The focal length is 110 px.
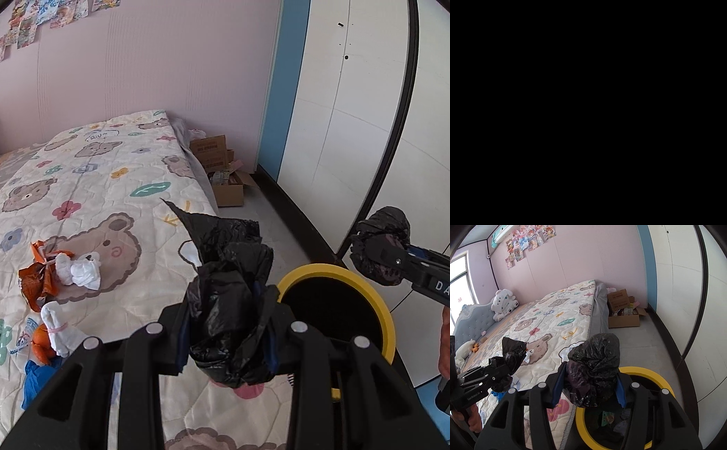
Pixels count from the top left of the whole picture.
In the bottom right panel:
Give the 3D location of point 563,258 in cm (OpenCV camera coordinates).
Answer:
(-37.7, -118.6, 123.7)

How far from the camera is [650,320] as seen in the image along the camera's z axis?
4.448 feet

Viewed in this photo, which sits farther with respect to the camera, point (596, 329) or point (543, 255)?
point (543, 255)

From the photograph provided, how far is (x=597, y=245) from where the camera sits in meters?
1.057

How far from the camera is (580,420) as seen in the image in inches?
8.25

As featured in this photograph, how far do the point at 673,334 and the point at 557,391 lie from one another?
102.5cm

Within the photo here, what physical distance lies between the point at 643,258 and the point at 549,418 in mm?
1760

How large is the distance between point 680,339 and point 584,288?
1.181 metres

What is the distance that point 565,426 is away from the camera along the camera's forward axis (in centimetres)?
18.3

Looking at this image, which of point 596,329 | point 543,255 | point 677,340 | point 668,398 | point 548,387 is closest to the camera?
point 668,398

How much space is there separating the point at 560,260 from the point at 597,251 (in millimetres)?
576

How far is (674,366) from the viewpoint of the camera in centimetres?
71.0

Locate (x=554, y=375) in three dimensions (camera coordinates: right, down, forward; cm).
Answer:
(-3.1, 3.5, 8.9)

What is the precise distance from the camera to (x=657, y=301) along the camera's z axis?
1.033m

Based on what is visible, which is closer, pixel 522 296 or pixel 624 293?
pixel 624 293

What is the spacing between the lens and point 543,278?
58.60 inches

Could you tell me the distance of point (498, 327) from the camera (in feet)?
3.951
